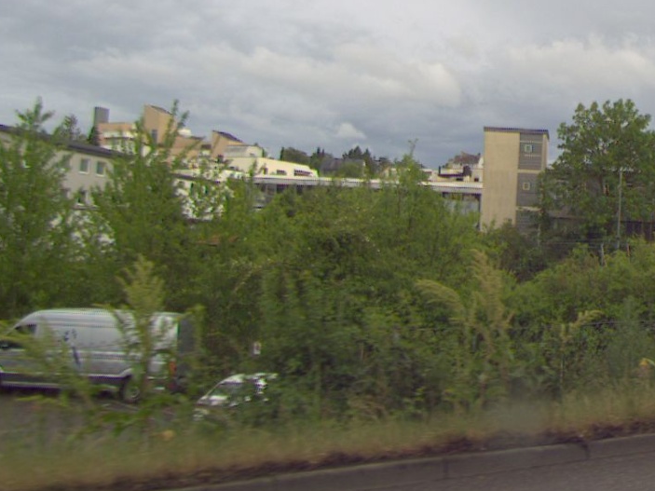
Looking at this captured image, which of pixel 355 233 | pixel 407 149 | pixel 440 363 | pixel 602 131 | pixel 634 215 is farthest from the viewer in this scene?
pixel 634 215

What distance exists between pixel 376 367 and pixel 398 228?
72.9 feet

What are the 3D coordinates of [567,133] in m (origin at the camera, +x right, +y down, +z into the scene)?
(18.85, -8.47, 70.10)

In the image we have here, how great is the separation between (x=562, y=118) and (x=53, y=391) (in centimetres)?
4838

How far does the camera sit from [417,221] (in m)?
33.9

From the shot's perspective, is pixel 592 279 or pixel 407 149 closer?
pixel 592 279

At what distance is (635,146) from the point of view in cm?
6474

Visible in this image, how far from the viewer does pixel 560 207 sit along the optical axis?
7278 centimetres

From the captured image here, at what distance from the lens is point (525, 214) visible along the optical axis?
7254 centimetres

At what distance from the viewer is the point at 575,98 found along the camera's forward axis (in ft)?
227

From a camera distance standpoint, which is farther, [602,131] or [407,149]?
[602,131]

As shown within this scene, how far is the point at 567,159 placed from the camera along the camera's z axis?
220 feet

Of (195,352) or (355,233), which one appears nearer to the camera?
(195,352)

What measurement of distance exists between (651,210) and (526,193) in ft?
31.8

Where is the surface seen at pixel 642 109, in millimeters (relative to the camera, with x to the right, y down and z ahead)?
(23820, -9978, 66524)

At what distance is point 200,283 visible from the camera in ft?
106

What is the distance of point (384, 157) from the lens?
112 feet

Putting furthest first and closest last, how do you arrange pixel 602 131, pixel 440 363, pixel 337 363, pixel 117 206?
1. pixel 602 131
2. pixel 117 206
3. pixel 440 363
4. pixel 337 363

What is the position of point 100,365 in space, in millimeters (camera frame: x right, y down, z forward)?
(-1533, 807, 7060)

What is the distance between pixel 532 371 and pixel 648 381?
113 cm

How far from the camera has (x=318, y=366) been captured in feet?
23.6

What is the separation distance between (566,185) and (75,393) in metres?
44.1

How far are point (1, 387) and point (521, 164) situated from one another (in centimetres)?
5013
